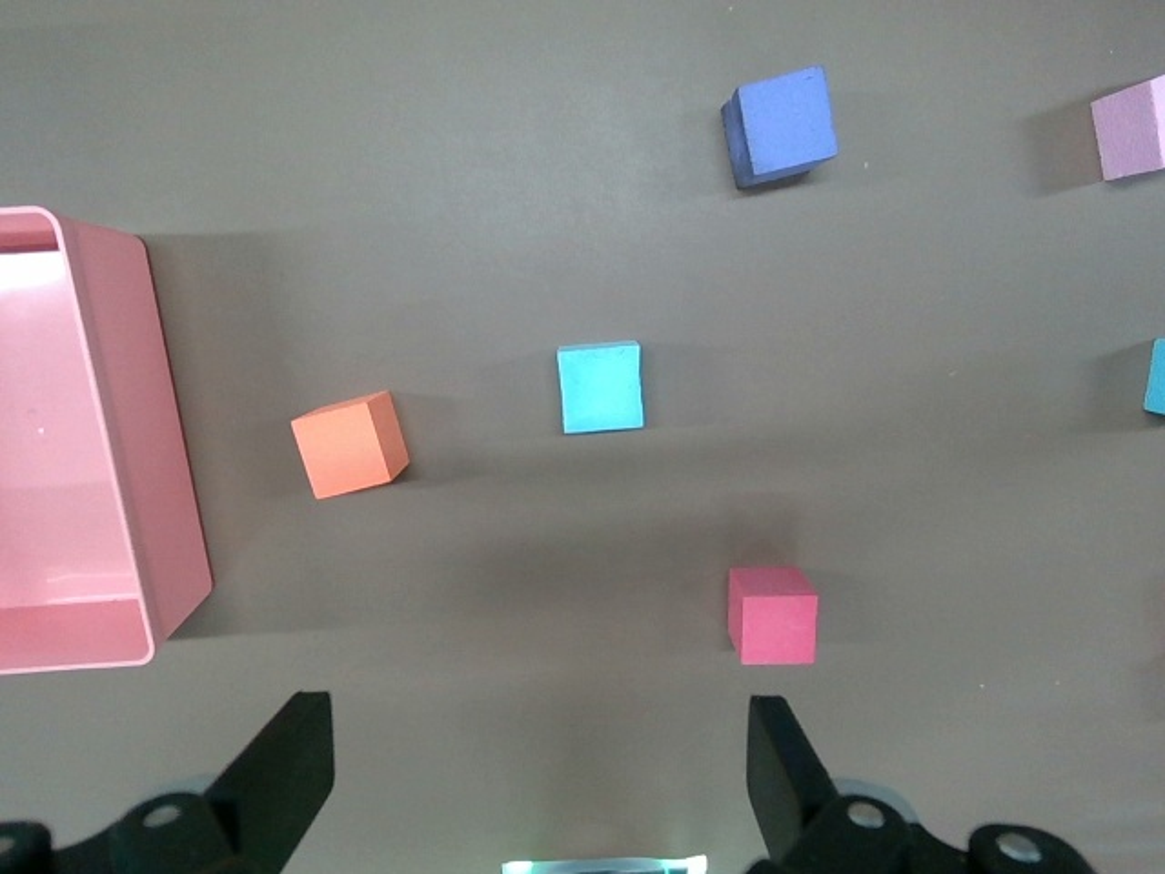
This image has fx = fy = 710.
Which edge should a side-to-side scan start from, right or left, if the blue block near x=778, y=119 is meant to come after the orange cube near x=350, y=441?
Left

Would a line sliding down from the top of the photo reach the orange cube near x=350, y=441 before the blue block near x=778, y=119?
No

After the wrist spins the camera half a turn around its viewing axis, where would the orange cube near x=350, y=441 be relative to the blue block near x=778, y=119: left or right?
Right

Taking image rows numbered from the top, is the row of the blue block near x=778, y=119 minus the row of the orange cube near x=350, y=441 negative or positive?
Negative

